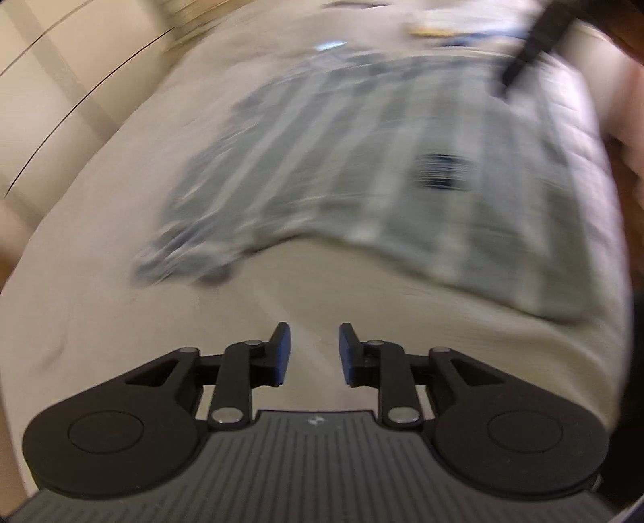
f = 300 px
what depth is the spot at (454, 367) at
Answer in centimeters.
Approx. 7.6 centimeters
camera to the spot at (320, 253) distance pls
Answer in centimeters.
Approx. 29.4 centimeters
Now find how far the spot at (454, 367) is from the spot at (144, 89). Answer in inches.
Approx. 91.8 inches
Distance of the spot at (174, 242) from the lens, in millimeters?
Approx. 394 millimeters
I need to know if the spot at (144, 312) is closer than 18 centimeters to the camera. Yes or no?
No
